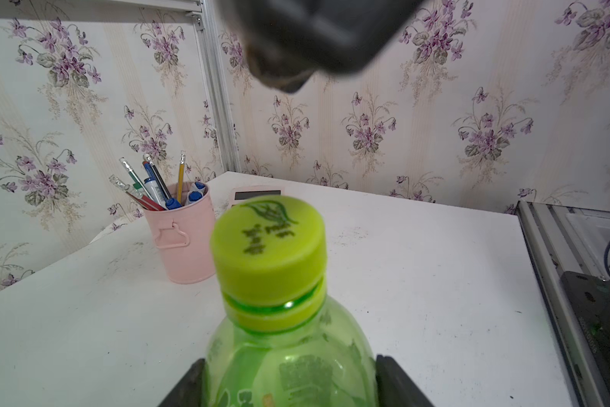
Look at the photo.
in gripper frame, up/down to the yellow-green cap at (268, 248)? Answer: Up: 54 millimetres.
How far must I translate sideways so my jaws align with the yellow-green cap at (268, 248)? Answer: Left: 7 millimetres.
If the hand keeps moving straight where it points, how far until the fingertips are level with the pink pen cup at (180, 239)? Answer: Approximately 239 millimetres.
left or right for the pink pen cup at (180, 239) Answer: Left.
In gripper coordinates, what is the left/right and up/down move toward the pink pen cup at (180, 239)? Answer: Left: 155 millimetres / down: 86 millimetres.
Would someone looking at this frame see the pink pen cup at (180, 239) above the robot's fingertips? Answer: Yes.
